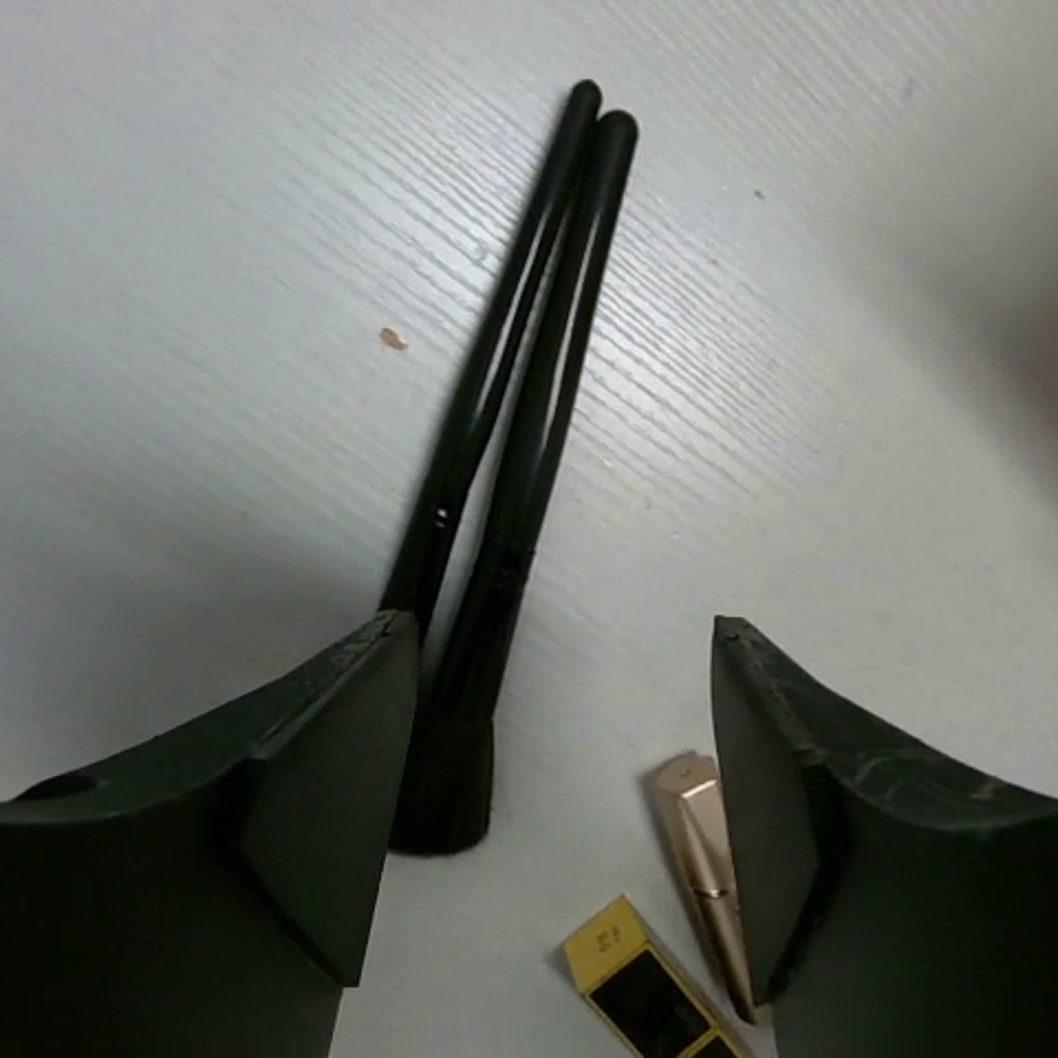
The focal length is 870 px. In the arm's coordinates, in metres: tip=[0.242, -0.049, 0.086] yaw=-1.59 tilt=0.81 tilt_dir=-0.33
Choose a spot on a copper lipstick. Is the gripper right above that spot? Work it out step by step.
Copper lipstick: at (699, 871)
Where the gripper would land: (488, 571)
Error right in the picture ≈ 0.056 m
Error up in the picture ≈ -0.084 m
Picture right, in the arm's axes = (cos(yaw), sin(yaw)) = (cos(-1.59), sin(-1.59)) = (-0.019, -1.000)
Picture up, in the arm's axes = (-sin(yaw), cos(yaw)) = (1.000, -0.019)
Move = error right × picture right + error up × picture up = 0.056 × (-0.019, -1.000) + (-0.084) × (1.000, -0.019) = (-0.085, -0.054) m
Goal = tip + move = (0.242, -0.049) + (-0.085, -0.054) = (0.157, -0.103) m
Distance to move = √((-0.085)² + (-0.054)²) = 0.101 m
Lined up (within 0.02 m)? 0.101 ≥ 0.02, so no
